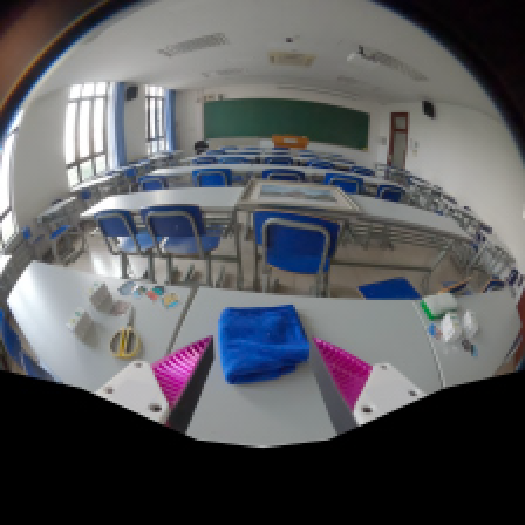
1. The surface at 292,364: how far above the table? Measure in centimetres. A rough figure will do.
It's 2 centimetres up.
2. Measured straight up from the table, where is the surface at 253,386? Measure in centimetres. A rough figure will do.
It's 0 centimetres up.
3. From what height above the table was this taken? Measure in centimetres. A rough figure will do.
It's 36 centimetres up.
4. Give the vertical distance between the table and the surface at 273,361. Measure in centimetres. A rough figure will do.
Its height is 4 centimetres.
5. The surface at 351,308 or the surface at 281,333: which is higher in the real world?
It's the surface at 281,333.
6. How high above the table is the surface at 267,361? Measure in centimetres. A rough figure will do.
Its height is 4 centimetres.
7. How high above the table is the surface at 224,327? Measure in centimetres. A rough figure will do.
Its height is 4 centimetres.
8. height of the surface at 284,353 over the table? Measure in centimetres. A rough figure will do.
It's 4 centimetres up.
